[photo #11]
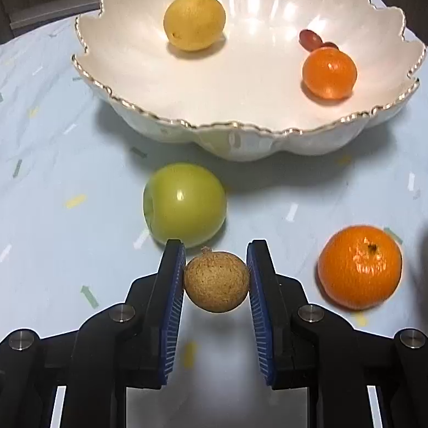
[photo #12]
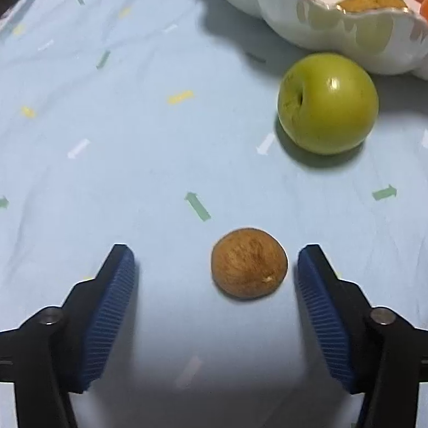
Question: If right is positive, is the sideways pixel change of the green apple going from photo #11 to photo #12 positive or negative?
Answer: positive

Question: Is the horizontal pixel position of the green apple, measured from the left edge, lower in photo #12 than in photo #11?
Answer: no

